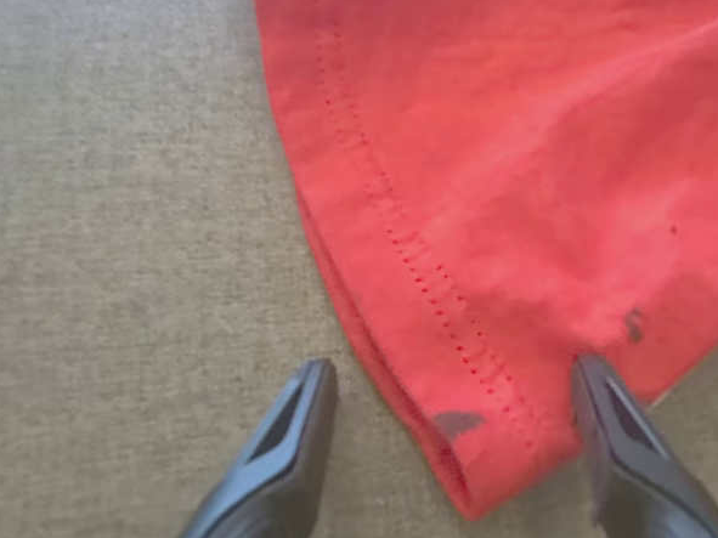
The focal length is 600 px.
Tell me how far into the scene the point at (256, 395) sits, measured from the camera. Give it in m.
approx. 0.104 metres

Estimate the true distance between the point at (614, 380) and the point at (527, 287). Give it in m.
approx. 0.025 metres

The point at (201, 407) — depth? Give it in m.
approx. 0.103 metres

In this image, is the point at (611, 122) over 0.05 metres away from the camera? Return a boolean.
true

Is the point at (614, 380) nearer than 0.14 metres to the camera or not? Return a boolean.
true

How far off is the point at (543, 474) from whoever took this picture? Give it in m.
approx. 0.098 metres

